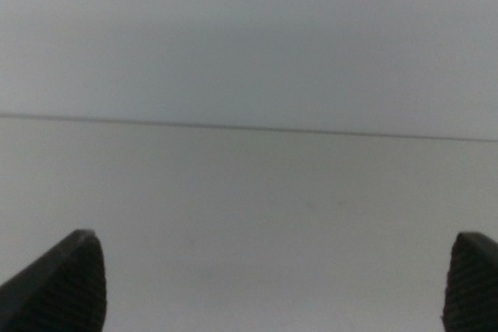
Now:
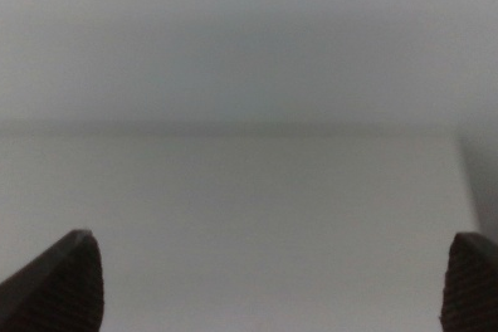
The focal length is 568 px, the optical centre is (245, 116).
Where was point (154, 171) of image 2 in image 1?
[237, 153]
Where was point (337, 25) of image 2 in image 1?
[444, 15]
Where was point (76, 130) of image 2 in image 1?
[161, 107]
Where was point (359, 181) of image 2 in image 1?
[449, 176]
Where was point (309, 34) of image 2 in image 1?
[413, 23]
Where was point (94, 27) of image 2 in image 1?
[190, 9]
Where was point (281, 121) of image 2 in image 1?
[369, 109]
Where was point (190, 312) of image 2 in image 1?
[274, 300]
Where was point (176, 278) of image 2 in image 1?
[260, 264]
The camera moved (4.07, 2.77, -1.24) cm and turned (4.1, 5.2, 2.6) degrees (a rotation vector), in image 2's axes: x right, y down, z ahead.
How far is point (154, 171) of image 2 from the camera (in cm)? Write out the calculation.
Match in image 1: (237, 153)
Lens distortion: small
With the camera's turn undone = (237, 153) rotated by (-4.1, -5.2, -2.6) degrees = (188, 196)
Disparity in x = 188 - 154 = 34 px
Pixels from centre = 188 - 245 = -57 px
Depth = (focal length * move right - pixels from centre * move ahead) / disparity = (568 * 4.07 - (-57) * (-1.24)) / 34 = (2311.76 - 70.68) / 34 = 2241.08 / 34 = 65.9 cm
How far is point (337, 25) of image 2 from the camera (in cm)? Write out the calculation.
Match in image 1: (444, 15)
Lens distortion: small
With the camera's turn undone = (444, 15) rotated by (-4.1, -5.2, -2.6) degrees = (382, 51)
Disparity in x = 382 - 337 = 45 px
Pixels from centre = 382 - 245 = 137 px
Depth = (focal length * move right - pixels from centre * move ahead) / disparity = (568 * 4.07 - 137 * (-1.24)) / 45 = (2311.76 - (-169.88)) / 45 = 2481.64 / 45 = 55.1 cm
